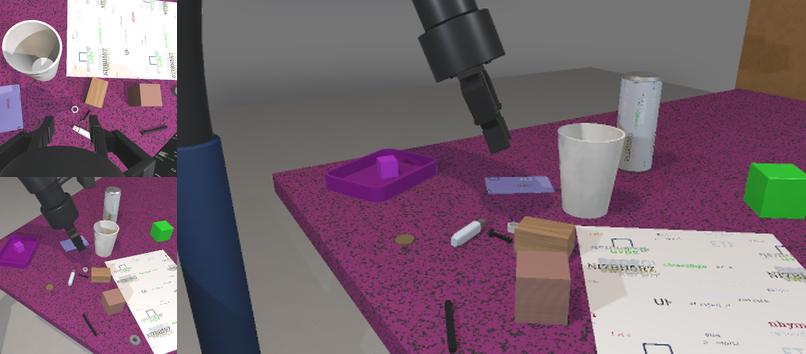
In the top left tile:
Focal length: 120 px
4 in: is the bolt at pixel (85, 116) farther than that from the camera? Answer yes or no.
yes
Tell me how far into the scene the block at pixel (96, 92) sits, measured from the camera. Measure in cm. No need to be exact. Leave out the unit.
23
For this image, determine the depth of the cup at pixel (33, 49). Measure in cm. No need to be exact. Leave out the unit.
20
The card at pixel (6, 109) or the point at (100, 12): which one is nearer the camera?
card at pixel (6, 109)
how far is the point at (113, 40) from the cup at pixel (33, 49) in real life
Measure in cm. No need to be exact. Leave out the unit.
18
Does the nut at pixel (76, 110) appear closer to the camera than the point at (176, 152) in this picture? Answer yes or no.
yes
